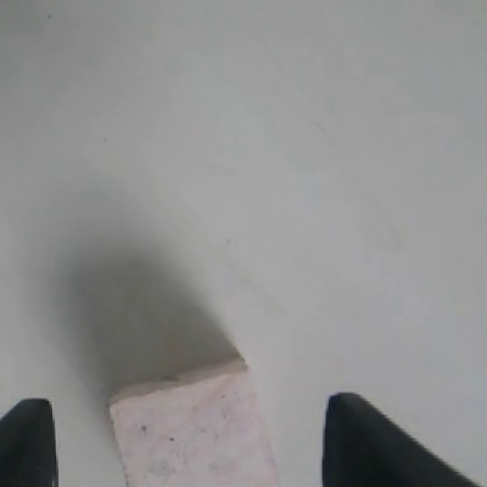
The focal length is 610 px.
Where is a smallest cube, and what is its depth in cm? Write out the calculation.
Position in the image: (197, 451)
Endpoints: (123, 469), (265, 433)
Apparent size = √((265 − 123)² + (469 − 433)²) = 146 px
Real size ≈ 3.9 cm
Depth = focal length × real size / apparent size = 610 × 3.9 / 146 = 16.3 cm
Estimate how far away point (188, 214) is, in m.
0.208
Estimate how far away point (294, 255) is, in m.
0.205
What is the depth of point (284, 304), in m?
0.205
